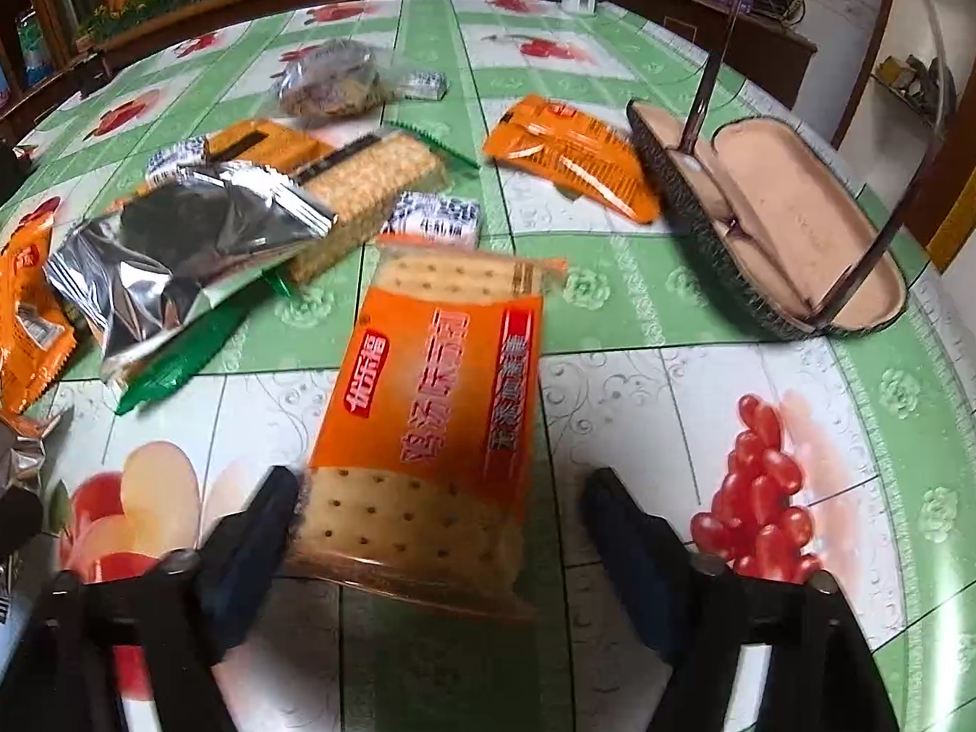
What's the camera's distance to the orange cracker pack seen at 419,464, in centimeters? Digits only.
11.3
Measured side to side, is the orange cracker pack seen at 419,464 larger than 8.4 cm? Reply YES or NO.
NO
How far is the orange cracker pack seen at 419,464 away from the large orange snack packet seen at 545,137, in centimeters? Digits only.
16.5
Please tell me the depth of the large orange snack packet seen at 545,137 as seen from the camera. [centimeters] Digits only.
19.3
